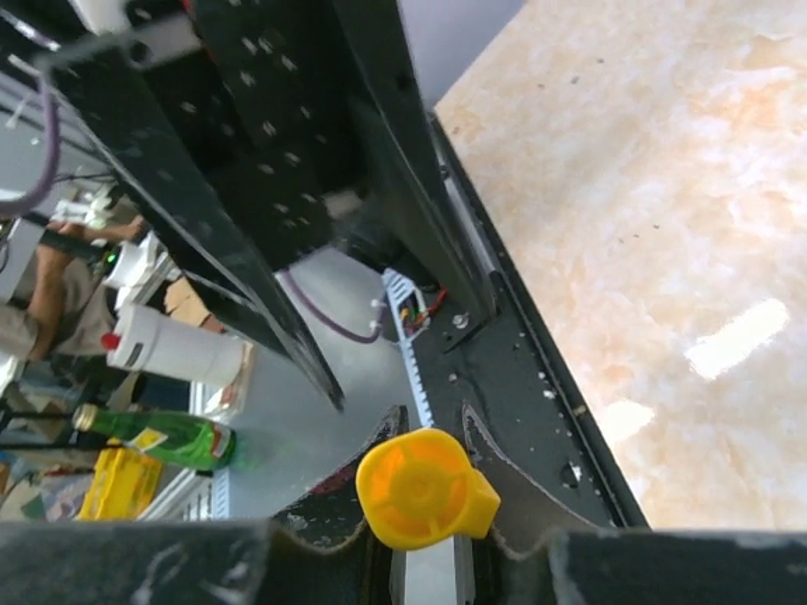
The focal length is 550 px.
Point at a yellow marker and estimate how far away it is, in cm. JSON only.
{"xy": [422, 493], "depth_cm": 7.8}
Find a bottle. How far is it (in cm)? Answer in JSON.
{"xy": [182, 440], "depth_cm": 69.6}
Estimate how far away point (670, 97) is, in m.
0.439
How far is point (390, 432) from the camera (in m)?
0.125
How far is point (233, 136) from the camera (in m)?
0.180
